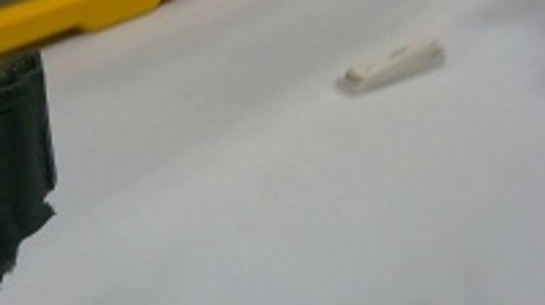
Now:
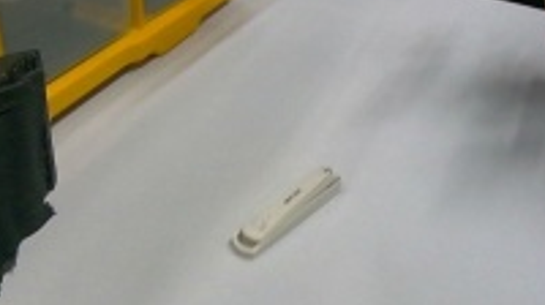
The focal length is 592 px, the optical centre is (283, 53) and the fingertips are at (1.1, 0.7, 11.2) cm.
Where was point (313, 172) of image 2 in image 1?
[421, 40]
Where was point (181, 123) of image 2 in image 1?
[299, 4]
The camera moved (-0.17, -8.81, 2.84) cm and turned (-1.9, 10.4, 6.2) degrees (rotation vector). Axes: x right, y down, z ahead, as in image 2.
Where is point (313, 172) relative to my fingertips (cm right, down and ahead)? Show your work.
Same point in image 1: (421, 40)
Lens distortion: small
Without the rotation = (421, 40) rotated by (1.9, -10.4, -6.2) degrees = (308, 12)
Parallax in y = 12 − 172 = -160 px
Pixels from centre = 12 − 53 = -41 px
Depth = (focal length × move down − pixels from centre × move ahead) / parallax = (592 × (-8.81) − (-41) × 2.84) / (-160) = (-5215.52 − (-116.44)) / (-160) = -5099.08 / (-160) = 31.9 cm
Right of the camera = (x − centre x) × depth / focal length = (313 − 283) × 31.9 / 592 = 1.6 cm
Down from the camera = (y − centre y) × depth / focal length = (172 − 53) × 31.9 / 592 = 6.4 cm
Offset = (right, down, depth) − fingertips = (1.6, 6.4, 31.9) − (1.1, 0.7, 11.2) = (0.5, 5.7, 20.7) cm
Between the fingers? no
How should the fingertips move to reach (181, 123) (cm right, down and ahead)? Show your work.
Same point in image 1: (299, 4)
Lens distortion: small
Without the rotation = (299, 4) rotated by (1.9, -10.4, -6.2) degrees = (184, -12)
Parallax in y = -12 − 123 = -135 px
Pixels from centre = -12 − 53 = -65 px
Depth = (focal length × move down − pixels from centre × move ahead) / parallax = (592 × (-8.81) − (-65) × 2.84) / (-135) = (-5215.52 − (-184.6)) / (-135) = -5030.92 / (-135) = 37.3 cm
Right of the camera = (x − centre x) × depth / focal length = (181 − 283) × 37.3 / 592 = -6.4 cm
Down from the camera = (y − centre y) × depth / focal length = (123 − 53) × 37.3 / 592 = 4.4 cm
Offset = (right, down, depth) − fingertips = (-6.4, 4.4, 37.3) − (1.1, 0.7, 11.2) = (-7.5, 3.7, 26.1) cm
Between the fingers? no
